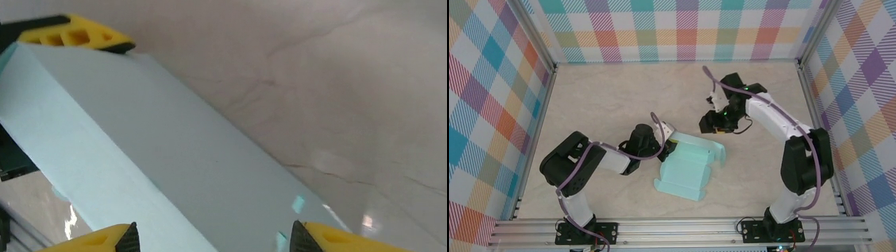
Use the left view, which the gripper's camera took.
Lateral shift needed to align the end effector with the paper box located at (158, 169)? Roughly is fine.
Answer:
2 cm left.
how far in front of the tool tip is the paper box located at (158, 169), along the approach
Roughly is fine.
Answer:
~4 cm.
